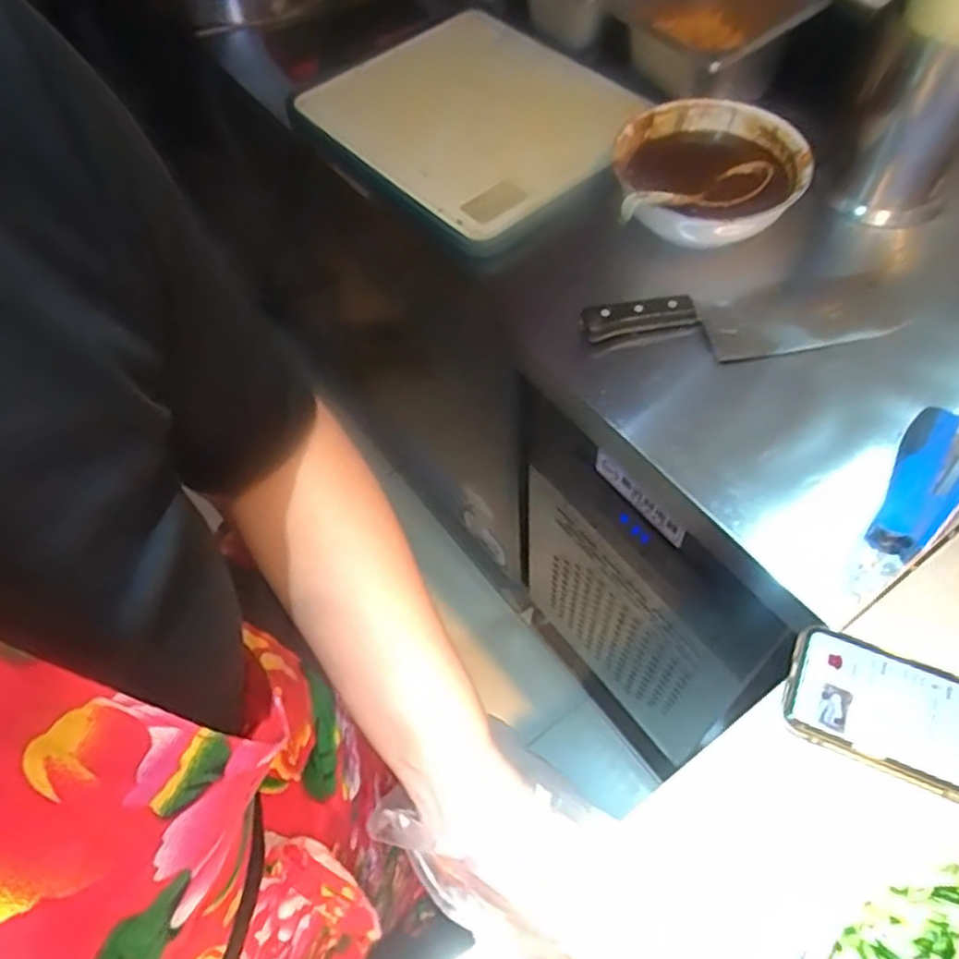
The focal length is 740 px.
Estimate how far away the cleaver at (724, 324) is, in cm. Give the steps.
Edges: (587, 343), (906, 306)
Real span ~ 28.5 cm
Apparent span = sqrt((906 - 587)**2 + (343 - 306)**2) = 321 px
Distance = focal length * real span / apparent span = 740 * 28.5 / 321 = 65.7 cm
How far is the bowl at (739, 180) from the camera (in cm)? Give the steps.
Edges: (611, 166), (814, 166)
Real span ~ 19.7 cm
Apparent span = 814 - 611 = 203 px
Distance = focal length * real span / apparent span = 740 * 19.7 / 203 = 71.8 cm
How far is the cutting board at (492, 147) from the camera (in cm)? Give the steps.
Edges: (291, 107), (650, 103)
Real span ~ 40.0 cm
Apparent span = sqrt((650 - 291)**2 + (107 - 103)**2) = 359 px
Distance = focal length * real span / apparent span = 740 * 40.0 / 359 = 82.5 cm
